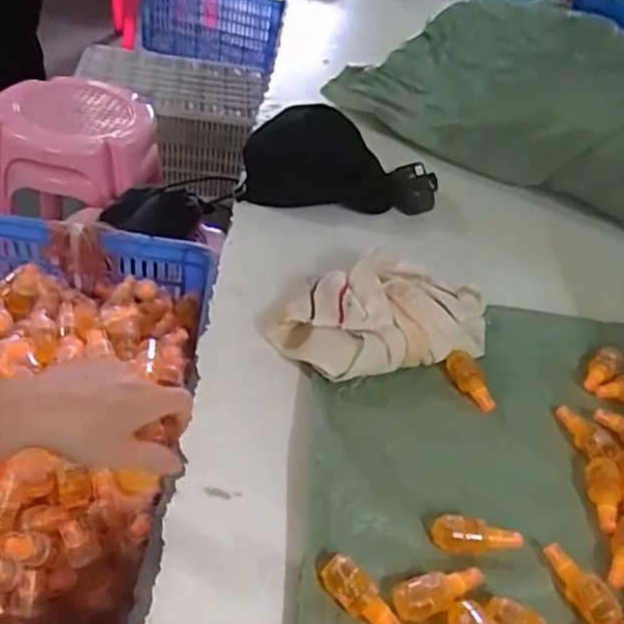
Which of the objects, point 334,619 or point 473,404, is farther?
point 473,404

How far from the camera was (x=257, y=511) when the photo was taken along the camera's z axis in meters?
0.544

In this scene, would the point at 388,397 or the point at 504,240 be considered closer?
the point at 388,397

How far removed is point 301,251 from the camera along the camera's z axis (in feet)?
2.730

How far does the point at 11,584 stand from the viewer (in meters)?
0.612

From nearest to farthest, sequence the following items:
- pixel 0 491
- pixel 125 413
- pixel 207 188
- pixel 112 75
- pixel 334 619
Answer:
pixel 125 413 < pixel 334 619 < pixel 0 491 < pixel 207 188 < pixel 112 75

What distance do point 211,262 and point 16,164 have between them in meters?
0.602

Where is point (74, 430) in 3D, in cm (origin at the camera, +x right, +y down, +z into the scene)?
(-14.4, 7.2, 38.0)

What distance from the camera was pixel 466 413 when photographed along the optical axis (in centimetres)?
67.7

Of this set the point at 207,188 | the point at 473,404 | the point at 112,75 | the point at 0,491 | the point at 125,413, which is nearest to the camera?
the point at 125,413

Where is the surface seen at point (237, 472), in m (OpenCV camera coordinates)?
(-0.068, 0.146, 0.565)

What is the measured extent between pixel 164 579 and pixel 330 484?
6.34 inches

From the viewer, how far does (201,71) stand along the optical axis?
1.902 metres

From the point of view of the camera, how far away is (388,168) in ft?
3.166

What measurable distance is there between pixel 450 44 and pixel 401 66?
0.093 m

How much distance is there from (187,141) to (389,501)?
149.2cm

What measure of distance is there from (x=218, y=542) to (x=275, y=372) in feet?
0.653

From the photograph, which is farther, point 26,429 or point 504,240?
point 504,240

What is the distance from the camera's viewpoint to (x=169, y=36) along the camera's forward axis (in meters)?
2.080

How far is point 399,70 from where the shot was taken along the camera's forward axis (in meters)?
1.031

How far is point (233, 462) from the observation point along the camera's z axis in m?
0.572

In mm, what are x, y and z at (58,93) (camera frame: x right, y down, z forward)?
(-507, -436, 1296)

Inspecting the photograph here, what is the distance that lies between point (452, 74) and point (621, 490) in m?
0.718
